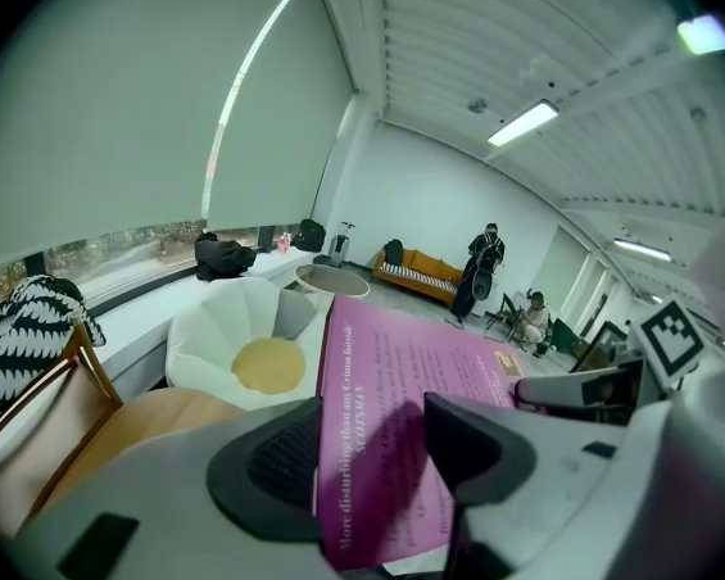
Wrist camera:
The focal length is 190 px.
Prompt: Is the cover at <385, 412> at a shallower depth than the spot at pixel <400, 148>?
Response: Yep.

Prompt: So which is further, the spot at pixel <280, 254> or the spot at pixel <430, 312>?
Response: Farther: the spot at pixel <430, 312>

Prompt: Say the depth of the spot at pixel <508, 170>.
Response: That's 8.8 feet.

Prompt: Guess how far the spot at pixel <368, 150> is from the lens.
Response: About 9.8 feet.

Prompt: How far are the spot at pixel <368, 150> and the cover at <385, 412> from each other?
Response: Roughly 12.5 feet in a straight line.

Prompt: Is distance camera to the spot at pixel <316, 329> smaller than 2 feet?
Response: Nope.

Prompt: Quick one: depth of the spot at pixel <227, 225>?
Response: I'd say 3.5 feet.

